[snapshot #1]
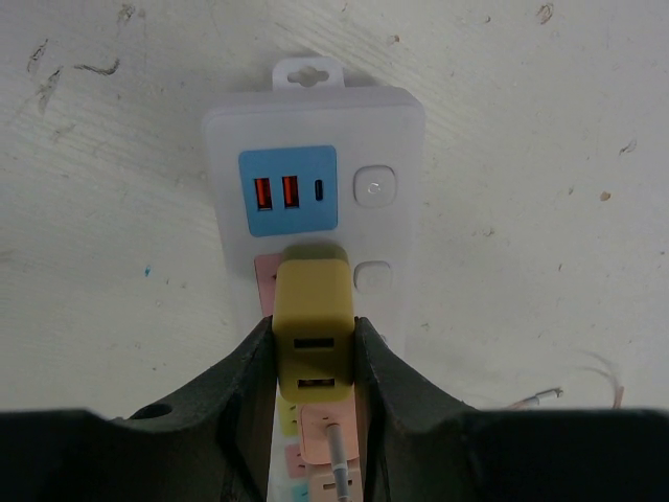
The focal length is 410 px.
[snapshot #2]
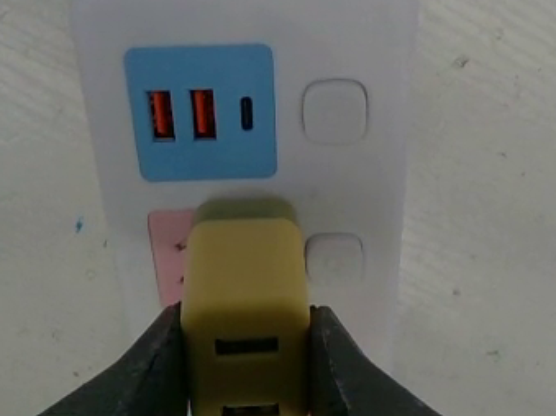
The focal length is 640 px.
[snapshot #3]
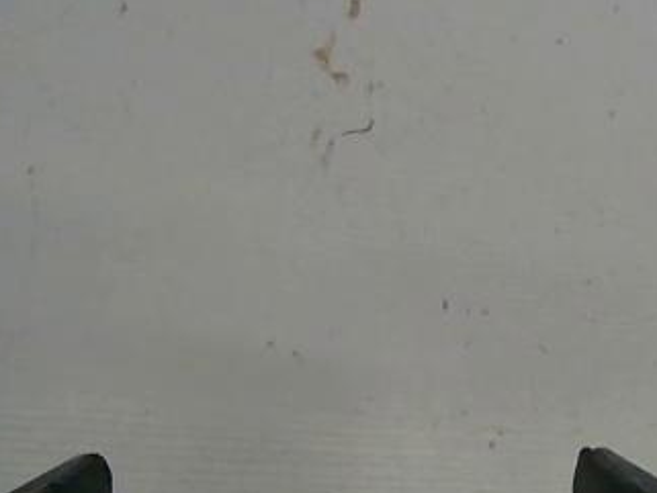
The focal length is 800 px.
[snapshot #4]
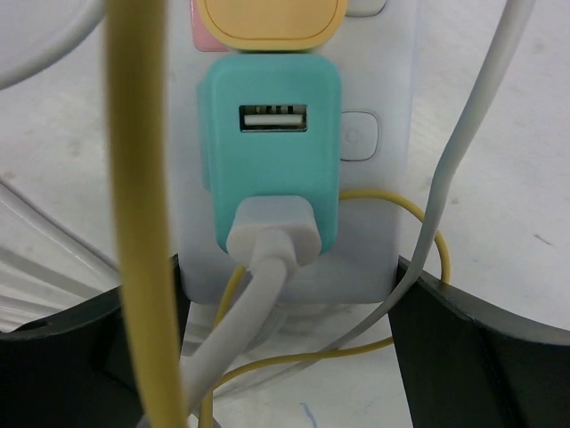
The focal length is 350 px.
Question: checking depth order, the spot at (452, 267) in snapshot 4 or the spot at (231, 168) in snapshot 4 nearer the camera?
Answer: the spot at (231, 168) in snapshot 4

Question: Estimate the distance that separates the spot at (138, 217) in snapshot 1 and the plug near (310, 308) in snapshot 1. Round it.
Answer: 4 in

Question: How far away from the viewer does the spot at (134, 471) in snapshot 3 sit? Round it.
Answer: 12 in

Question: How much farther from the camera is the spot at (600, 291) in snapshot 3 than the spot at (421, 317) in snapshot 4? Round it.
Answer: 10 in

